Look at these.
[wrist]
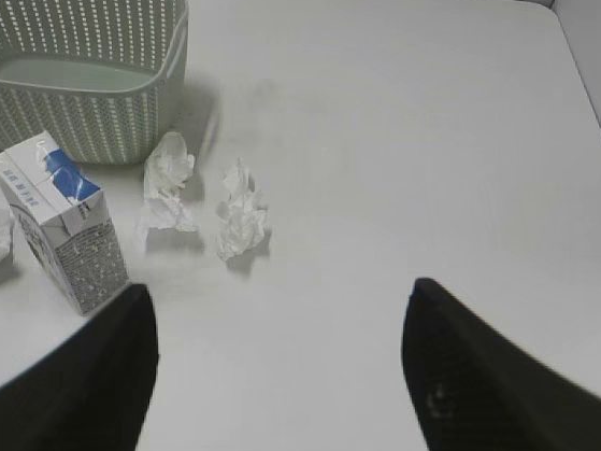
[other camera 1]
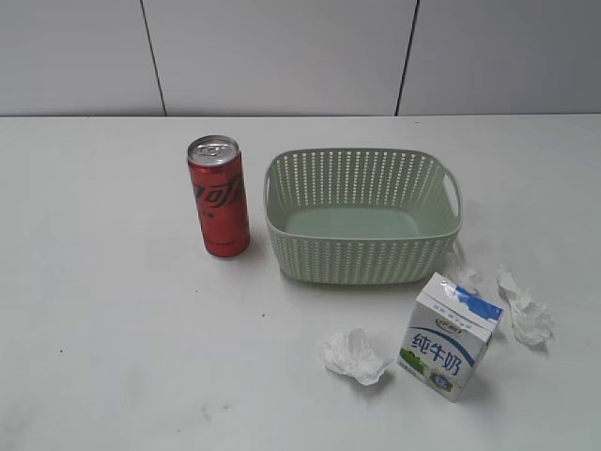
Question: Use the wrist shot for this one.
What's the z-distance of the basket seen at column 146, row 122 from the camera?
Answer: About 15.2 inches

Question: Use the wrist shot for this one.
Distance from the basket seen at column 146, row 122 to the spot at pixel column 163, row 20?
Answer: About 4.9 inches

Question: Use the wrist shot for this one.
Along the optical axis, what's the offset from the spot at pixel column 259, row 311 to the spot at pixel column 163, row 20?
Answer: About 3.4 inches

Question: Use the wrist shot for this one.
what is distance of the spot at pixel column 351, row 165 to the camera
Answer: About 18.1 inches

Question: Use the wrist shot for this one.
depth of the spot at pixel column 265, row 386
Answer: About 13.4 inches

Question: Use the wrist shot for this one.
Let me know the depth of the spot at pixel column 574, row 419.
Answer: About 2.7 inches

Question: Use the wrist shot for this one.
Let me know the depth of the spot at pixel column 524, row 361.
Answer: About 3.4 inches

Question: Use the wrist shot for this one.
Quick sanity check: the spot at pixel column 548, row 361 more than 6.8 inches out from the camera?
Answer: Yes

